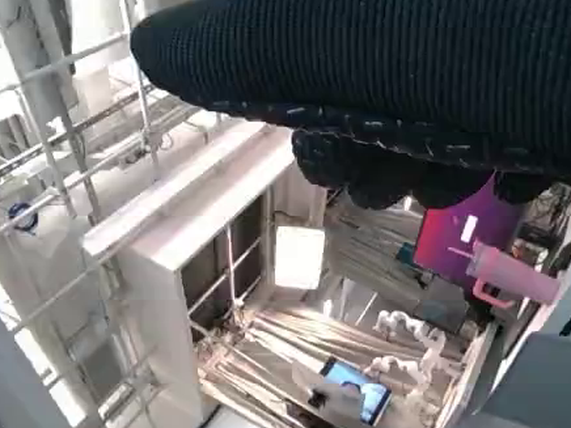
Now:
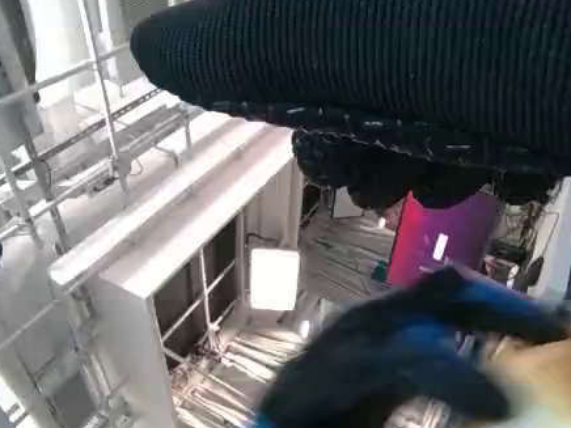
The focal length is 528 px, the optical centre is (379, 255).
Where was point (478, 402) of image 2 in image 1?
moved
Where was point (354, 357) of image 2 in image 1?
moved
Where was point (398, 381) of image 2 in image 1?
moved
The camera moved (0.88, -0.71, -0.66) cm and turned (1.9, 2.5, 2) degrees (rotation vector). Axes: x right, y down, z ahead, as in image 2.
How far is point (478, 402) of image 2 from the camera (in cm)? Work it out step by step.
In image 1: it moved, so can't triangulate
Depth by eye ≈ 16.6 cm
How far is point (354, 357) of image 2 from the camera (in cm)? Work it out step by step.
In image 1: it moved, so can't triangulate
Depth by eye ≈ 17.8 cm
